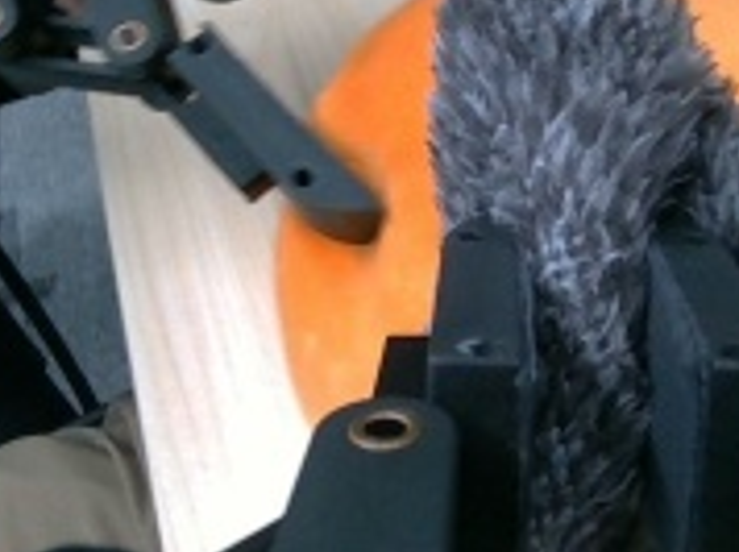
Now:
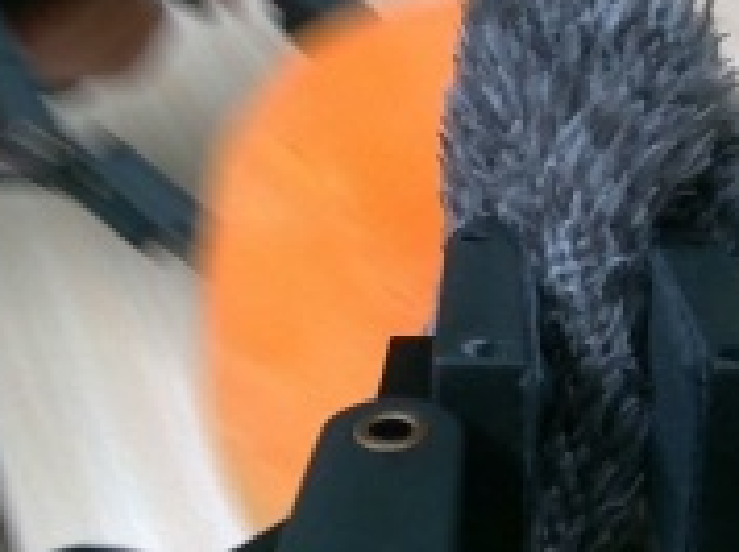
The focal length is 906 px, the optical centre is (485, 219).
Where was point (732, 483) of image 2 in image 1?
on the gripper
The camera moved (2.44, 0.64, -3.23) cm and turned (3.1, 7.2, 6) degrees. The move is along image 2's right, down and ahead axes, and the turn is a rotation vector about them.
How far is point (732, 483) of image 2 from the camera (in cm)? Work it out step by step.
Same point in image 1: it moves with the camera, so can't triangulate
Estimated depth ≈ 7.3 cm
